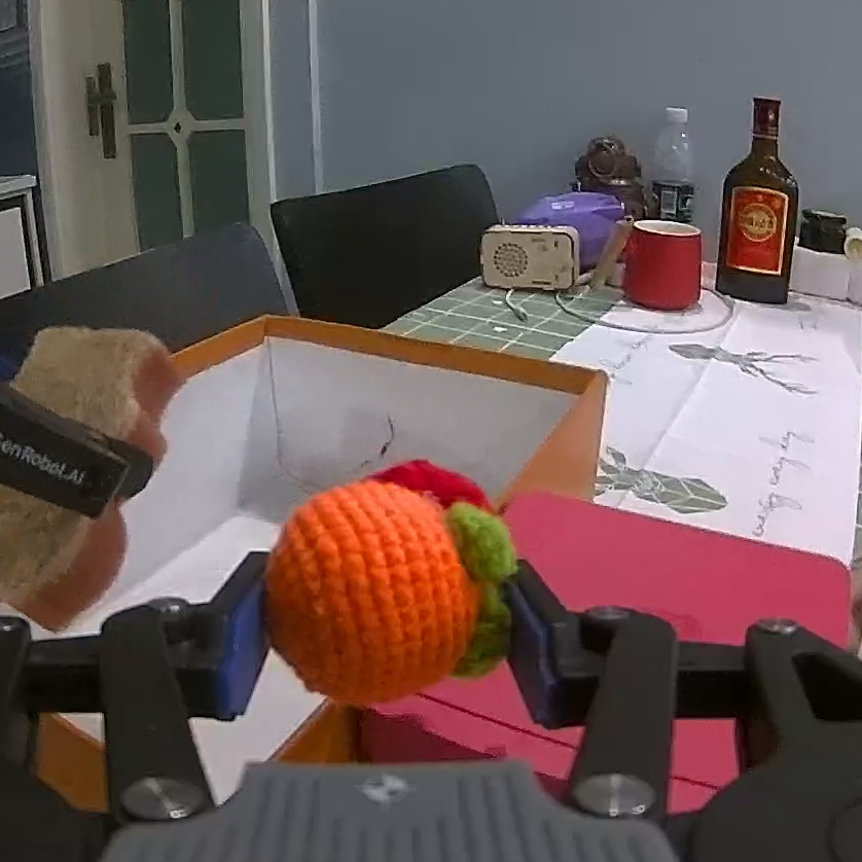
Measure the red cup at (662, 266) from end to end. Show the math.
Actual span ~ 10.0 cm
Edge pixels: (662, 220), (662, 310)
Span in the image = 310 - 220 = 90 px
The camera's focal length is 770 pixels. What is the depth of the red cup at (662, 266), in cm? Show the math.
Distance = focal length * actual span / span in the image = 770 * 10.0 / 90 = 85.6 cm
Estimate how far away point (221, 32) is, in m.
1.515
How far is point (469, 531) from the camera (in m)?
0.122
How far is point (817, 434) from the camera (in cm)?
54.4
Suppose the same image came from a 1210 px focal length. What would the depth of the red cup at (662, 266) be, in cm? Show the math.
Distance = focal length * actual span / span in the image = 1210 * 10.0 / 90 = 134.4 cm
